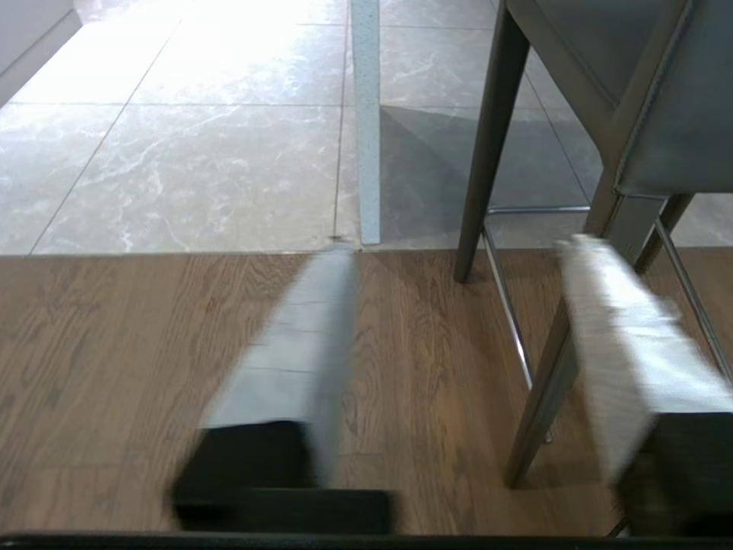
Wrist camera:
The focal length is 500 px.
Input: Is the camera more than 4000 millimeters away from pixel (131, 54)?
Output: no
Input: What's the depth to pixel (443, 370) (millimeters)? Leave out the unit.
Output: 854
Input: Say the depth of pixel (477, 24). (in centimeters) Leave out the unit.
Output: 185.9
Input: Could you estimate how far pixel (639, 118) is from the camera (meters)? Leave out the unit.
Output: 0.301
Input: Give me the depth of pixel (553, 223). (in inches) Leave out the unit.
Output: 43.2
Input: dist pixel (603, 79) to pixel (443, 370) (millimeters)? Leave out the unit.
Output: 575
